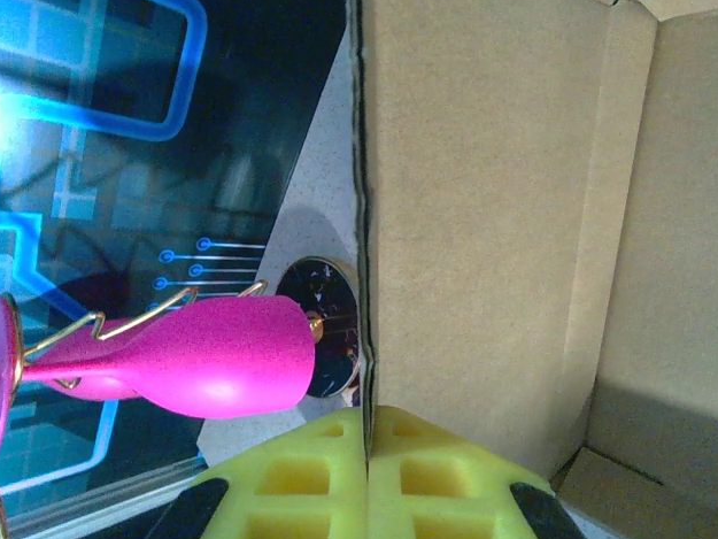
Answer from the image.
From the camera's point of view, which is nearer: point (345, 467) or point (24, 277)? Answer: point (345, 467)
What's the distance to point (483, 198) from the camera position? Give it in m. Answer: 0.145 m
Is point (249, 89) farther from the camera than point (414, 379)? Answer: yes
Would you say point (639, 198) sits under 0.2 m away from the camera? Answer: no
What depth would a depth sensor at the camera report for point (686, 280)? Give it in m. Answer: 0.235 m
